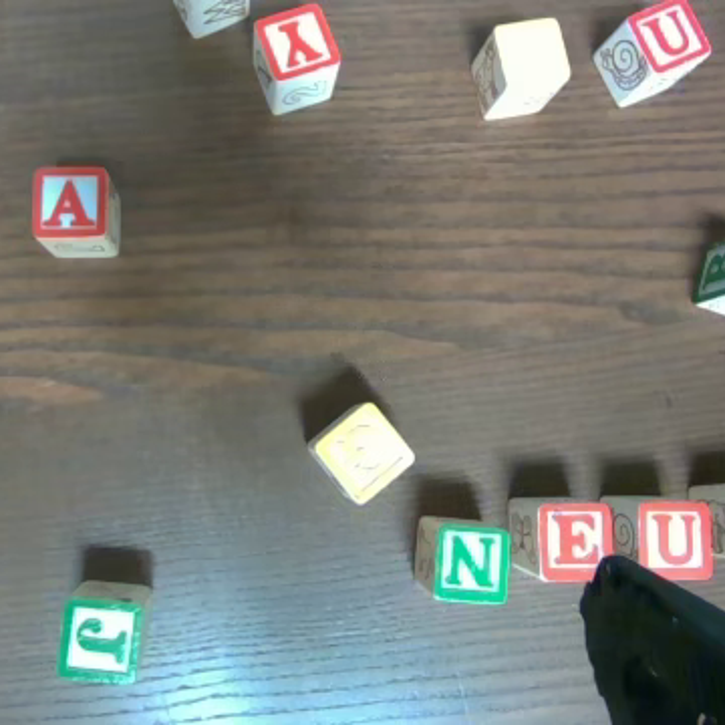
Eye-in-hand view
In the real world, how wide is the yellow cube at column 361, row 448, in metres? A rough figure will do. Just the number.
0.03
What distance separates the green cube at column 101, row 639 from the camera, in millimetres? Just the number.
248
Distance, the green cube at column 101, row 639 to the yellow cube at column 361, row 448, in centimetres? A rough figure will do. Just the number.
12
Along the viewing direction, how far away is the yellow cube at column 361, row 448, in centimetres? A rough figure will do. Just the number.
26
